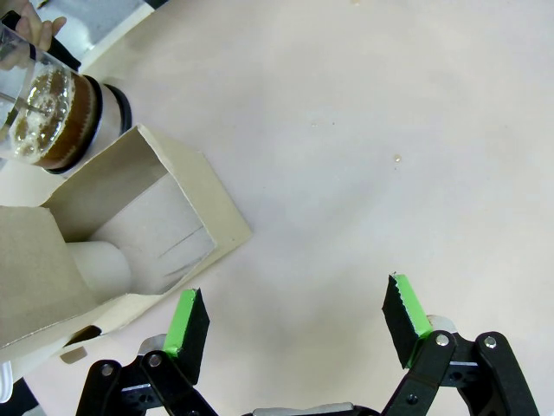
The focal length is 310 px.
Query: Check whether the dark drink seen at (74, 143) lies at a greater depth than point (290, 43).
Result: No.
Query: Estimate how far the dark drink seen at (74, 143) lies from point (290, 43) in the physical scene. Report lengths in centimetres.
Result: Roughly 20.2 centimetres.
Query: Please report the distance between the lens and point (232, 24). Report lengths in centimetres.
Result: Approximately 25.8 centimetres.
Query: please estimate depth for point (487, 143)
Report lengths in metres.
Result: Looks like 0.220 metres.
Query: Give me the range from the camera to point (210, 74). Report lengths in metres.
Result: Approximately 0.257 metres.
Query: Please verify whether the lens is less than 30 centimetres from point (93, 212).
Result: Yes.
